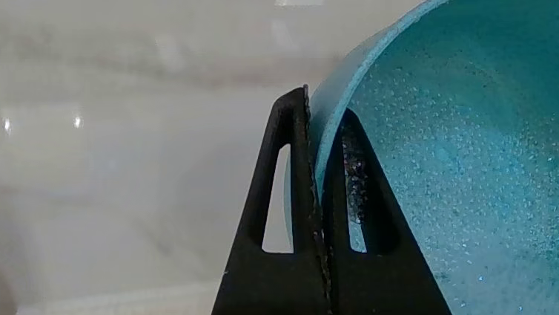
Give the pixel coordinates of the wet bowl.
column 528, row 190
